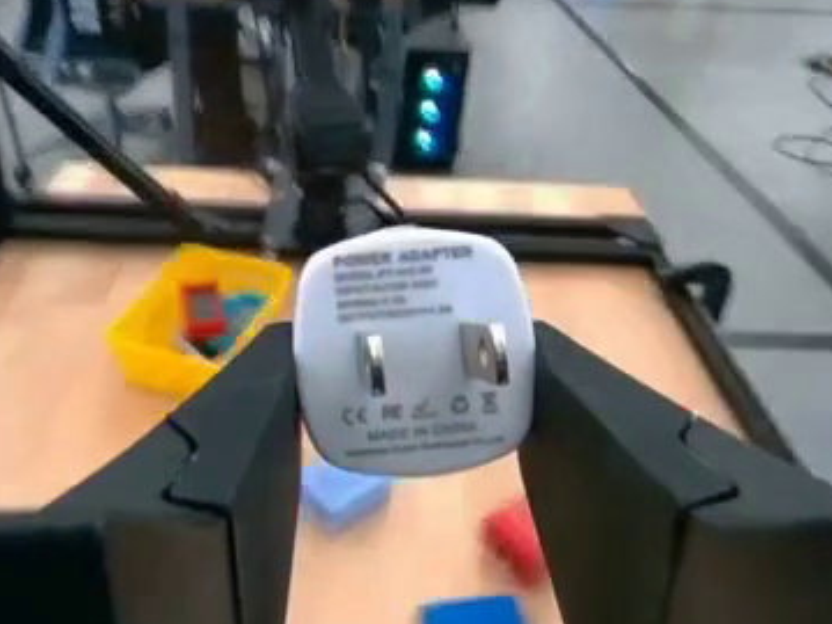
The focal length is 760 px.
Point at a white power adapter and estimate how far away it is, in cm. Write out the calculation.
Position in the image: (411, 330)
Edges: (414, 226), (414, 474)
Apparent span = 474 - 226 = 248 px
Physical span: about 3.1 cm
Distance from the camera = focal length * physical span / apparent span = 760 * 3.1 / 248 = 9.5 cm
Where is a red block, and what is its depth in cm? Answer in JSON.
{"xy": [511, 532], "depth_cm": 50.0}
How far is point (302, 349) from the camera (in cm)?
9.5
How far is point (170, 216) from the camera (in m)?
0.81
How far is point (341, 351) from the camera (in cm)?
9.5
